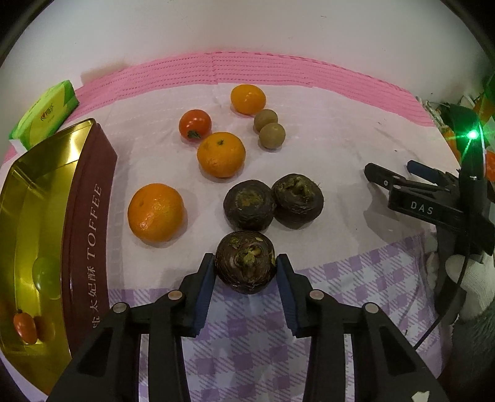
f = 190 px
### Not the length, the width: how wide is the dark mangosteen @ [244, 257] in millimeters? Just the number.
36

### Pick the farther one: the dark mangosteen @ [244, 257] or the green fruit @ [267, 116].
green fruit

